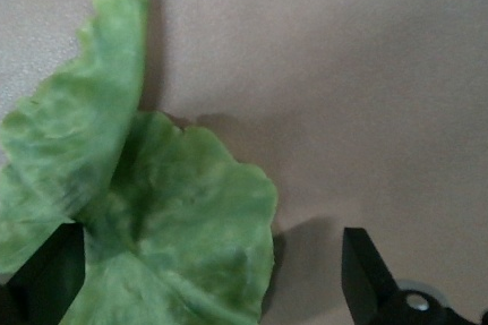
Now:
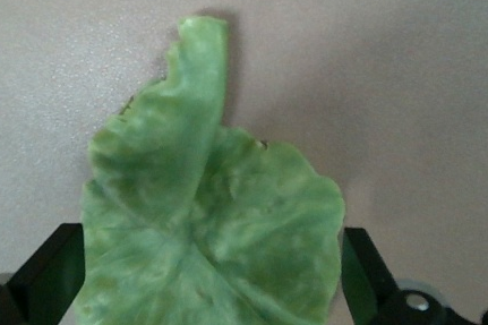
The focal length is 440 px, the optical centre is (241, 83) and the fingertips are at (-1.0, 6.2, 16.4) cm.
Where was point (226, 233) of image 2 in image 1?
[149, 225]
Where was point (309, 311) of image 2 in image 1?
[243, 306]
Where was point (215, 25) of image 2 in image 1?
[133, 0]
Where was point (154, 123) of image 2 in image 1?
[66, 107]
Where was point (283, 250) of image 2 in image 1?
[213, 242]
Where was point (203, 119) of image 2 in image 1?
[118, 103]
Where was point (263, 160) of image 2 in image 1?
[181, 146]
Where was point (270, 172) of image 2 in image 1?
[188, 160]
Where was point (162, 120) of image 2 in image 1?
[74, 103]
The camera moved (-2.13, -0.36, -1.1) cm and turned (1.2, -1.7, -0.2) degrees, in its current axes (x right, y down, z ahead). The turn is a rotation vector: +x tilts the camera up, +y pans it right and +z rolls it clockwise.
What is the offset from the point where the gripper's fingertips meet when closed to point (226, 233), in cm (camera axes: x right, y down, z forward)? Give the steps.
In image 1: (149, 225)
Lens distortion: small
Corrected for the turn = (149, 225) rotated by (-1.2, 1.7, 0.2) degrees = (161, 234)
Parallax in x = 161 - 226 = -65 px
Pixels from centre = 161 - 241 = -80 px
Depth = (focal length * move right - pixels from centre * move ahead) / parallax = (440 * (-2.13) - (-80) * (-1.1)) / (-65) = (-937.2 - 88) / (-65) = -1025.2 / (-65) = 15.8 cm
Right of the camera = (x - centre x) * depth / focal length = (226 - 241) * 15.8 / 440 = -0.5 cm
Down from the camera = (y - centre y) * depth / focal length = (233 - 83) * 15.8 / 440 = 5.4 cm
From the fingertips = (right, down, depth) - fingertips = (-0.5, 5.4, 15.8) - (-1.0, 6.2, 16.4) = (0.5, -0.8, -0.6) cm
Would the fingertips close on that exact spot? yes
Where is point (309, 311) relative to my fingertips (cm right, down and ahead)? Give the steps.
In image 1: (243, 306)
Lens distortion: small
Corrected for the turn = (243, 306) rotated by (-1.2, 1.7, 0.2) degrees = (255, 318)
Parallax in x = 255 - 309 = -54 px
Pixels from centre = 255 - 241 = 14 px
Depth = (focal length * move right - pixels from centre * move ahead) / parallax = (440 * (-2.13) - 14 * (-1.1)) / (-54) = (-937.2 - (-15.4)) / (-54) = -921.8 / (-54) = 17.1 cm
Right of the camera: about 2.7 cm
Down from the camera: about 9.0 cm
From the fingertips = (right, down, depth) - fingertips = (2.7, 9.0, 17.1) - (-1.0, 6.2, 16.4) = (3.7, 2.8, 0.7) cm
Would the fingertips close on that exact spot? no
